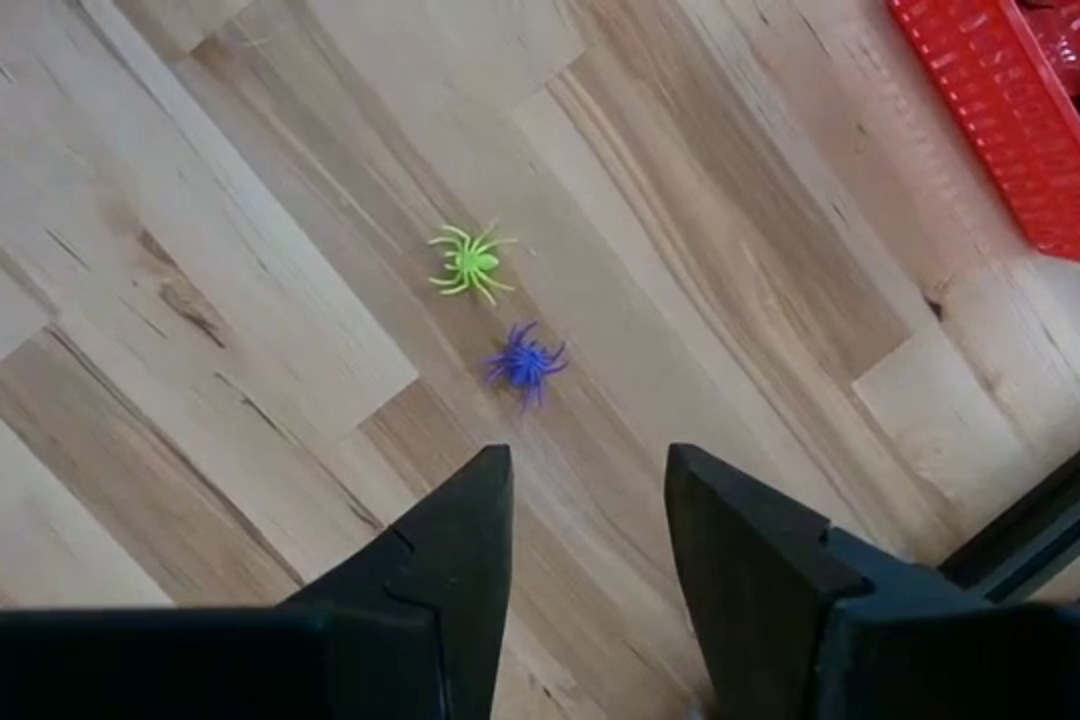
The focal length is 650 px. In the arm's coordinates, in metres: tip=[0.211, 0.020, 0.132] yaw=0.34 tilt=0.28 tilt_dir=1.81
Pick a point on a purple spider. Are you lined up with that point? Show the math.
Purple spider: pixel (523, 363)
Where the gripper would land: (553, 377)
Error right in the image ≈ -0.012 m
Error up in the image ≈ 0.005 m
Image right, in the arm's axes = (cos(yaw), sin(yaw)) = (cos(0.34), sin(0.34)) = (0.943, 0.333)
Image up, in the arm's axes = (-sin(yaw), cos(yaw)) = (-0.333, 0.943)
Move = error right × image right + error up × image up = -0.012 × (0.943, 0.333) + 0.005 × (-0.333, 0.943) = (-0.013, 0.001) m
Goal = tip + move = (0.211, 0.020) + (-0.013, 0.001) = (0.198, 0.021) m
Length of the move = √((-0.013)² + 0.001²) = 0.013 m
Lined up (within 0.02 m)? 0.013 < 0.02, so yes
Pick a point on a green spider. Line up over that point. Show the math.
Green spider: pixel (475, 261)
Where the gripper would land: (553, 377)
Error right in the image ≈ -0.031 m
Error up in the image ≈ 0.045 m
Image right, in the arm's axes = (cos(yaw), sin(yaw)) = (cos(0.34), sin(0.34)) = (0.943, 0.333)
Image up, in the arm's axes = (-sin(yaw), cos(yaw)) = (-0.333, 0.943)
Move = error right × image right + error up × image up = -0.031 × (0.943, 0.333) + 0.045 × (-0.333, 0.943) = (-0.044, 0.032) m
Goal = tip + move = (0.211, 0.020) + (-0.044, 0.032) = (0.167, 0.052) m
Length of the move = √((-0.044)² + 0.032²) = 0.054 m
Already lined up (within 0.02 m)? 0.054 ≥ 0.02, so no
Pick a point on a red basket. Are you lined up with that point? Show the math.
Red basket: pixel (1003, 53)
Where the gripper would land: (553, 377)
Error right in the image ≈ 0.147 m
Error up in the image ≈ 0.112 m
Image right, in the arm's axes = (cos(yaw), sin(yaw)) = (cos(0.34), sin(0.34)) = (0.943, 0.333)
Image up, in the arm's axes = (-sin(yaw), cos(yaw)) = (-0.333, 0.943)
Move = error right × image right + error up × image up = 0.147 × (0.943, 0.333) + 0.112 × (-0.333, 0.943) = (0.101, 0.155) m
Goal = tip + move = (0.211, 0.020) + (0.101, 0.155) = (0.312, 0.175) m
Length of the move = √(0.101² + 0.155²) = 0.185 m
Lined up (within 0.02 m)? 0.185 ≥ 0.02, so no
